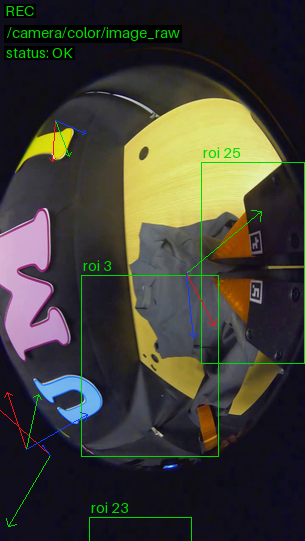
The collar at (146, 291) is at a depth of 18.3 inches.
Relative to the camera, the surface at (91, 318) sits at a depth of 14.2 inches.
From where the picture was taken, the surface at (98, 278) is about 15.5 inches away.
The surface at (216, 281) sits 5.2 inches from the camera.
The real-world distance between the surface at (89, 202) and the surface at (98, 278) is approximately 9.4 inches.
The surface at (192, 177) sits 10.2 inches from the camera.
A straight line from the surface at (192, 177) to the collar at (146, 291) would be 15.2 inches long.
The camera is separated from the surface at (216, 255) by 5.1 inches.
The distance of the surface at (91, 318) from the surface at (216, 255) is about 16.3 inches.
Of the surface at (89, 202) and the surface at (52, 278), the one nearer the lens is the surface at (52, 278).
